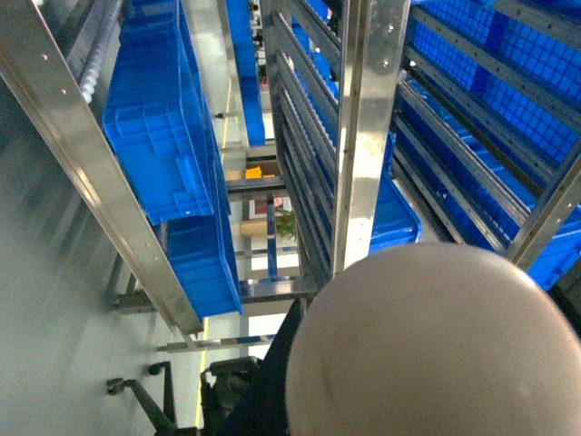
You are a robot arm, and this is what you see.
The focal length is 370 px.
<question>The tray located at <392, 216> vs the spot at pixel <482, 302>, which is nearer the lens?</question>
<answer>the spot at pixel <482, 302></answer>
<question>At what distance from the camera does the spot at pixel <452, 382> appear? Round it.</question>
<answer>approx. 8cm</answer>
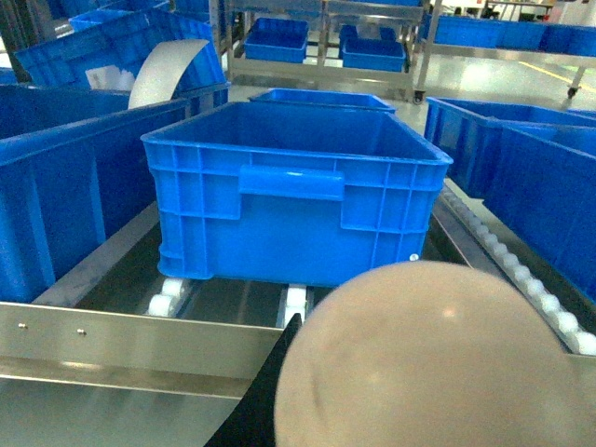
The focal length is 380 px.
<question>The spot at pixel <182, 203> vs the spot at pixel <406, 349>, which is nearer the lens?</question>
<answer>the spot at pixel <406, 349></answer>
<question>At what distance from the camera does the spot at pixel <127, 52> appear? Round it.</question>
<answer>approx. 79cm</answer>
